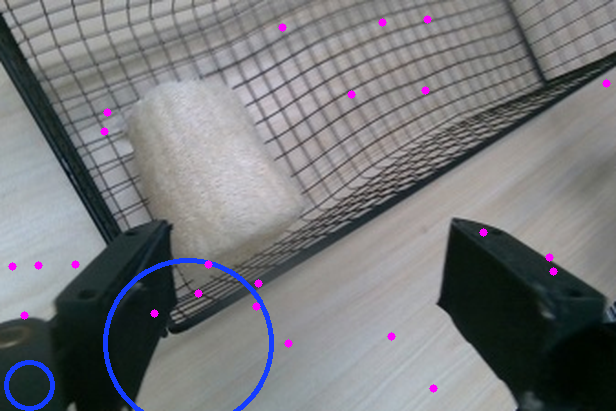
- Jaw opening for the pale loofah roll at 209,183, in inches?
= 2.2
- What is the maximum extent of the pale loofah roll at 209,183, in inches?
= 3.3
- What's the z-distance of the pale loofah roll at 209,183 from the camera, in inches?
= 6.4
